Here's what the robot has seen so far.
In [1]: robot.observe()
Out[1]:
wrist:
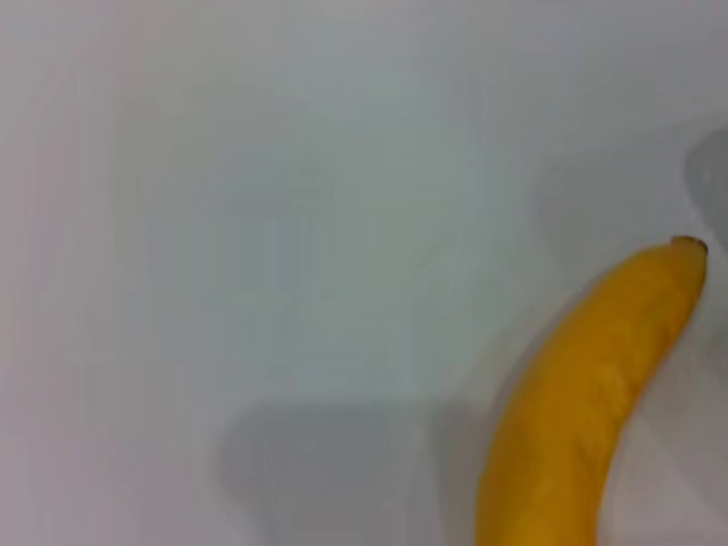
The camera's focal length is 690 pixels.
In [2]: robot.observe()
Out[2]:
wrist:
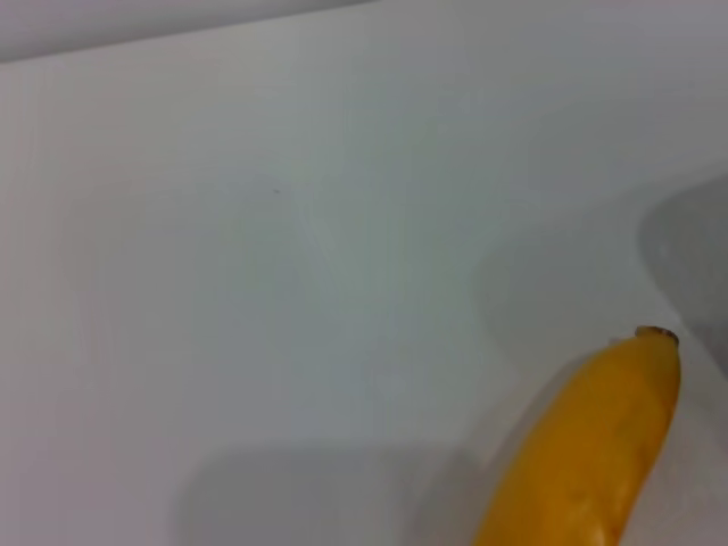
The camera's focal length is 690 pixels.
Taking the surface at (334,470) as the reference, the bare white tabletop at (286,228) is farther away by 0.061 m.
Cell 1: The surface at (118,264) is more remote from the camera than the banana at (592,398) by 0.080 m.
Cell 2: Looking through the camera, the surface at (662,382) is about 0.219 m away.
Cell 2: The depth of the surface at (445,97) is 0.348 m.
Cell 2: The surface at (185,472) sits 0.239 m from the camera.
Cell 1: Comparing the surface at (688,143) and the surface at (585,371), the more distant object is the surface at (688,143).
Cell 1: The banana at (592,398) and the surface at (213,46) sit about 0.271 m from each other.
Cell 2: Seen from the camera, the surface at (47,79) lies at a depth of 0.357 m.
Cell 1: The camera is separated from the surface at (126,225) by 0.318 m.
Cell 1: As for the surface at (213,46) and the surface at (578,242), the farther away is the surface at (213,46).
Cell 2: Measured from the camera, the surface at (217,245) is 0.296 m away.
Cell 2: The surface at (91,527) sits 0.229 m from the camera.
